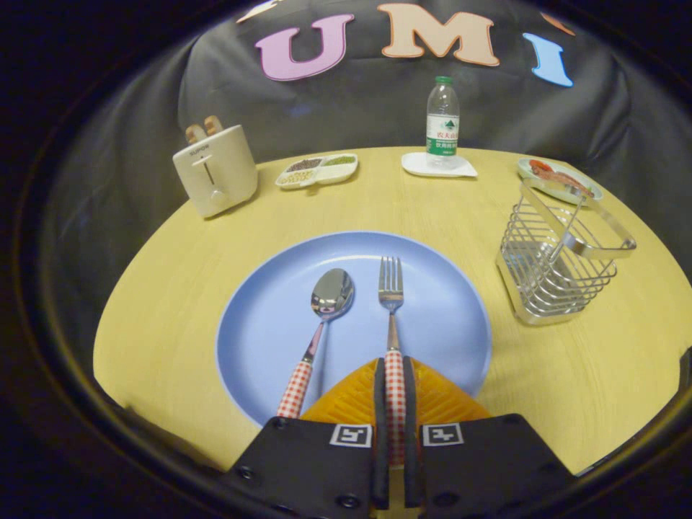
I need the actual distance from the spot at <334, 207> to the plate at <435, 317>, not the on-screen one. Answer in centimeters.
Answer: about 24.2 centimeters
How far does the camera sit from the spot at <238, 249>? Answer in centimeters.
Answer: about 31.0 centimeters
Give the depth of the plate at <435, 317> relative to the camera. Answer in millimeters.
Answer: about 168 millimeters
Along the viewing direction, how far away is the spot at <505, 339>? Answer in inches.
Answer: about 5.8 inches
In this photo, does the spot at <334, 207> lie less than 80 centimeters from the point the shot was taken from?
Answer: yes
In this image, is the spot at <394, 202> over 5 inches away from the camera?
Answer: yes
